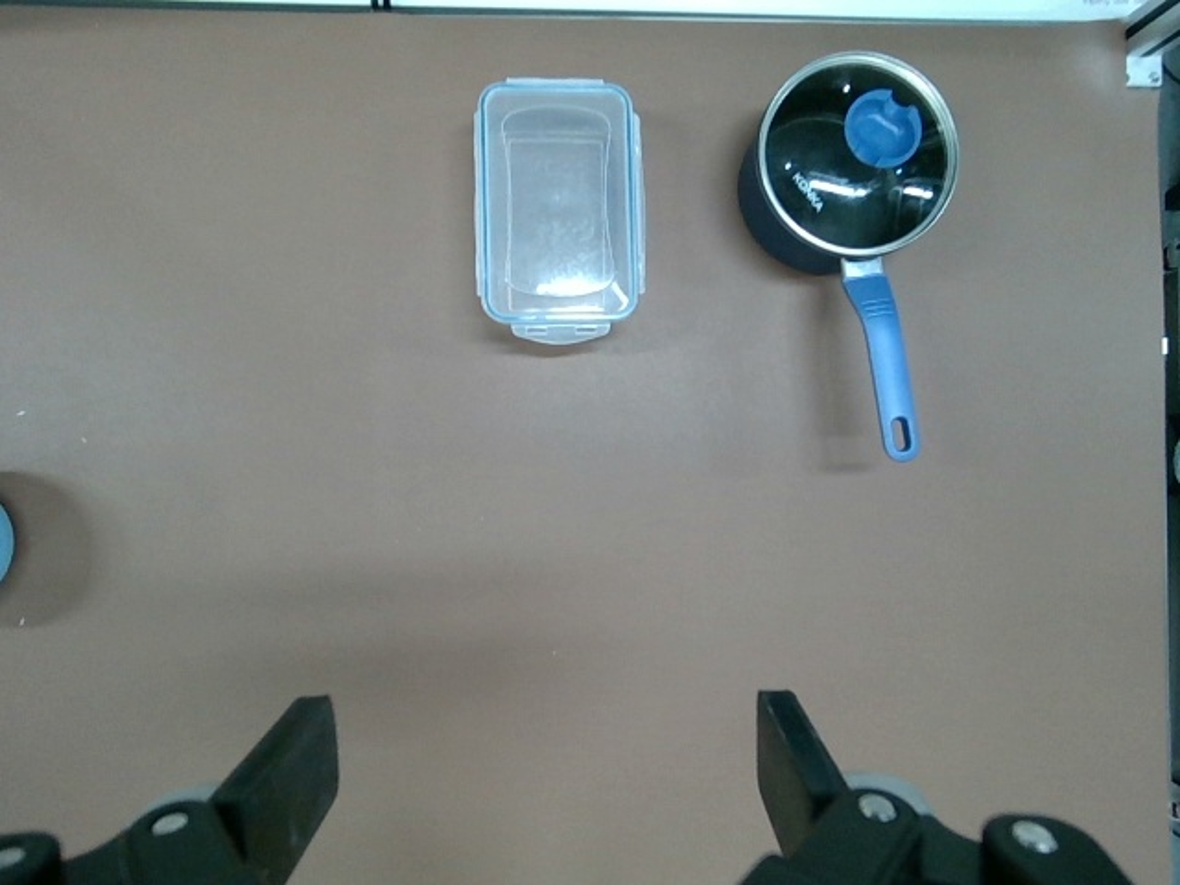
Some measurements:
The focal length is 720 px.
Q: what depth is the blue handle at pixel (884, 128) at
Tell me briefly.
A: Maybe 593 mm.
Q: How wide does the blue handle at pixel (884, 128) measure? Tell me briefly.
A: About 62 mm across.
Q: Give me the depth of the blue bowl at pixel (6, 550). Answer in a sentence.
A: I'd say 612 mm.
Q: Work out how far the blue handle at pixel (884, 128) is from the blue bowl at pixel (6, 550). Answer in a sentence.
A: I'd say 832 mm.
